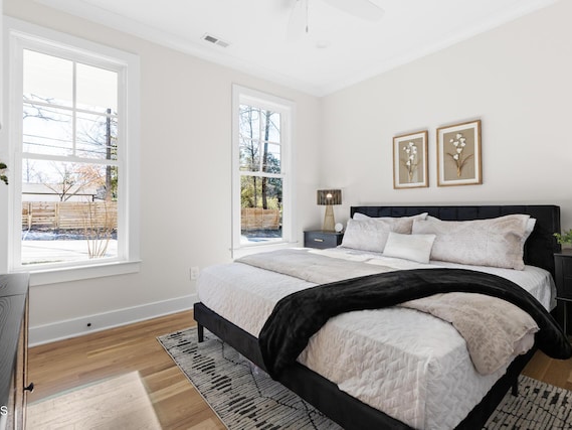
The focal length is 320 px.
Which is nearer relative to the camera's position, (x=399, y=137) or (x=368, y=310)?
(x=368, y=310)

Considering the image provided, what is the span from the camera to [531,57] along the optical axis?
2.74m

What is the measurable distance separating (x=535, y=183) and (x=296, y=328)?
2.64 meters

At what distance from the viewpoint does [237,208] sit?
12.7 ft

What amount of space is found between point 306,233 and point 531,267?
261 cm

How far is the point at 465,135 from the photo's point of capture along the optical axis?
3.17m

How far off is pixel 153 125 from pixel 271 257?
6.07ft

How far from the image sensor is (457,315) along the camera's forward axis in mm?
1321

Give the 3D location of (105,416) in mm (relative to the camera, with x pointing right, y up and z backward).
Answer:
(-981, -1092, -1756)

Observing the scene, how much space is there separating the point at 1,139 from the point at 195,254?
187 cm

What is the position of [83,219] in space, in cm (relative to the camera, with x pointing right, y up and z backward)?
(-187, -4, -301)

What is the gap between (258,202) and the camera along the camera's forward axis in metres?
4.23

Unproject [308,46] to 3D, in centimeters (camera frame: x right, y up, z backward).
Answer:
(25, 184, -347)

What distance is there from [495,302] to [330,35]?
2911 mm

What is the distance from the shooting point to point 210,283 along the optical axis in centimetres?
241

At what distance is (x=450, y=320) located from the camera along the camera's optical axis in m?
1.31

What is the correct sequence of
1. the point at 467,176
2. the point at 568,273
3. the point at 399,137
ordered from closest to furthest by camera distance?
the point at 568,273
the point at 467,176
the point at 399,137

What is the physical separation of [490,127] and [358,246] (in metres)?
1.73

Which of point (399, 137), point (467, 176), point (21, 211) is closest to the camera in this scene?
point (21, 211)

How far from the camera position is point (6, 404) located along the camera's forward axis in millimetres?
537

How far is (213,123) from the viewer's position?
3.69m

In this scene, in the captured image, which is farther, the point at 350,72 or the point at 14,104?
the point at 350,72

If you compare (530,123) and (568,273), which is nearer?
(568,273)
